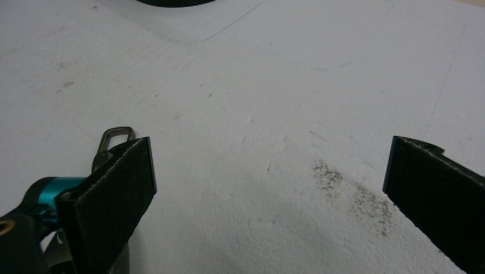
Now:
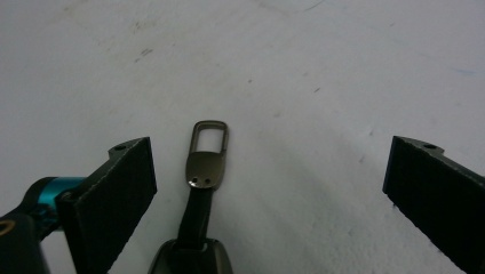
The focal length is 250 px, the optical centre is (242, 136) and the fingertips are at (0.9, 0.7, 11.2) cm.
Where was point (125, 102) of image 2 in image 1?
[44, 124]
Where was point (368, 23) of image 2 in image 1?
[253, 44]
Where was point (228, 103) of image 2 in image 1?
[136, 113]
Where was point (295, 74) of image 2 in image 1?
[193, 86]
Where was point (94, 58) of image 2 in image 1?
[17, 94]
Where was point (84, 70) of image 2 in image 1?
[6, 104]
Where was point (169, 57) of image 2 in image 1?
[88, 86]
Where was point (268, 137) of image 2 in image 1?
[168, 134]
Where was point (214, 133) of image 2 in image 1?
[121, 137]
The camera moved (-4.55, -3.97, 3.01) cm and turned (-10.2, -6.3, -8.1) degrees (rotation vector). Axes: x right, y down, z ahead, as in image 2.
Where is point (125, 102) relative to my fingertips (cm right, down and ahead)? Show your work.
Same point in image 1: (44, 124)
Lens distortion: small
With the camera's turn undone = (44, 124) rotated by (10.2, 6.3, 8.1) degrees = (86, 56)
Disparity in y = 56 - 102 = -46 px
Pixels from centre = 56 - 136 = -80 px
Depth = (focal length * move down - pixels from centre * move ahead) / disparity = (250 * (-3.97) - (-80) * 3.01) / (-46) = (-992.5 - (-240.8)) / (-46) = -751.7 / (-46) = 16.3 cm
Right of the camera = (x - centre x) * depth / focal length = (125 - 242) * 16.3 / 250 = -7.6 cm
Down from the camera = (y - centre y) * depth / focal length = (102 - 136) * 16.3 / 250 = -2.2 cm
Offset = (right, down, depth) - fingertips = (-7.6, -2.2, 16.3) - (0.9, 0.7, 11.2) = (-8.5, -2.9, 5.1) cm
Between the fingers? no
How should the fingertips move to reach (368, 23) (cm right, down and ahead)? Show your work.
Same point in image 1: (253, 44)
Lens distortion: small
With the camera's turn undone = (253, 44) rotated by (10.2, 6.3, 8.1) degrees = (301, -8)
Disparity in x = 301 - 368 = -67 px
Pixels from centre = 301 - 242 = 59 px
Depth = (focal length * move right - pixels from centre * move ahead) / disparity = (250 * (-4.55) - 59 * 3.01) / (-67) = (-1137.5 - 177.59) / (-67) = -1315.09 / (-67) = 19.6 cm
Right of the camera ~ 10.0 cm
Down from the camera ~ -9.1 cm
Offset = (right, down, depth) - fingertips = (10.0, -9.1, 19.6) - (0.9, 0.7, 11.2) = (9.1, -9.8, 8.4) cm
Between the fingers? no
